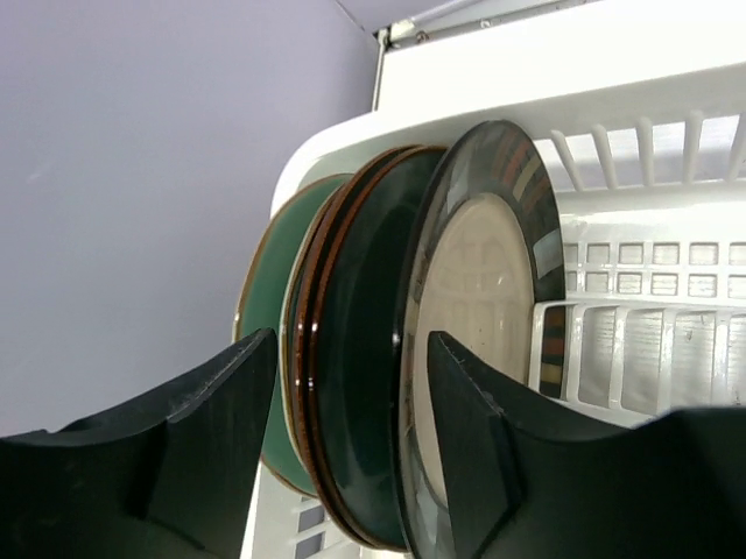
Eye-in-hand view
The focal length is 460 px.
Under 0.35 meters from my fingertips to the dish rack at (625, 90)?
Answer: Yep.
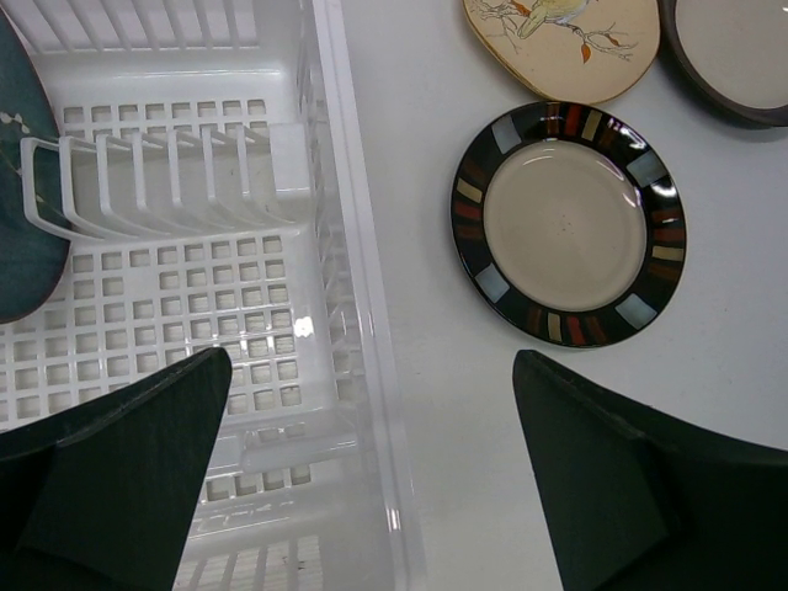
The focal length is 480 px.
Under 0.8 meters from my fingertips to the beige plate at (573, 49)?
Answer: Yep.
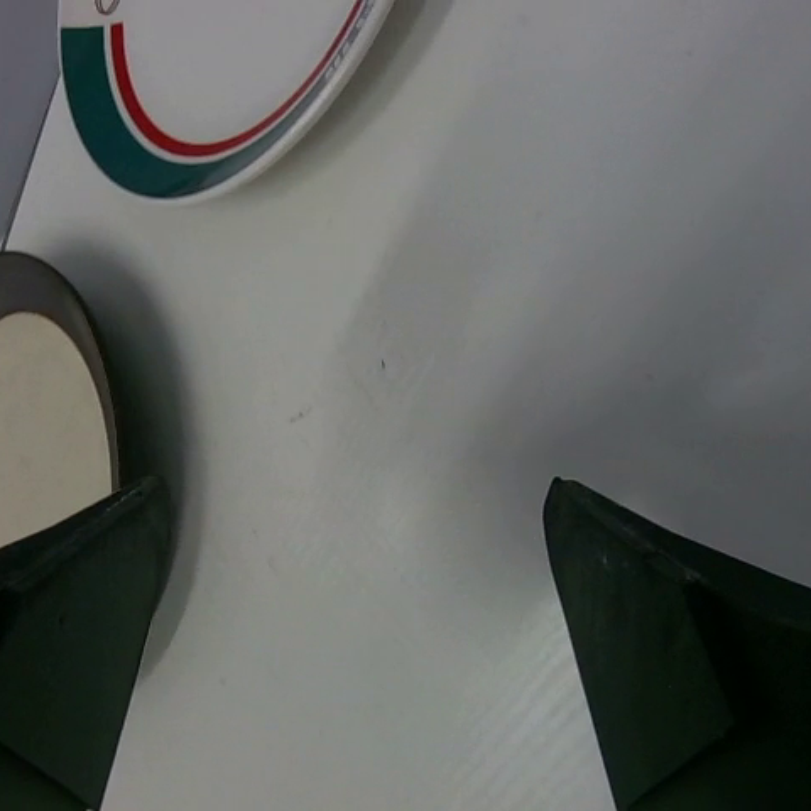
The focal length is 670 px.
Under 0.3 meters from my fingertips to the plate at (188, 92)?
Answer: Yep.
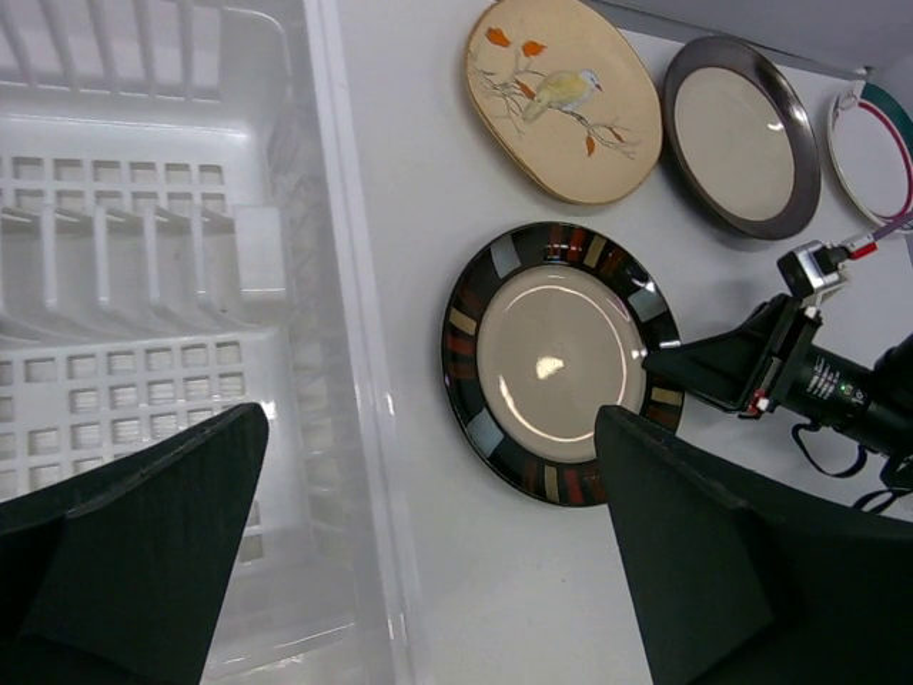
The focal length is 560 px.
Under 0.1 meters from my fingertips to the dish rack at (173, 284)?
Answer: Nope.
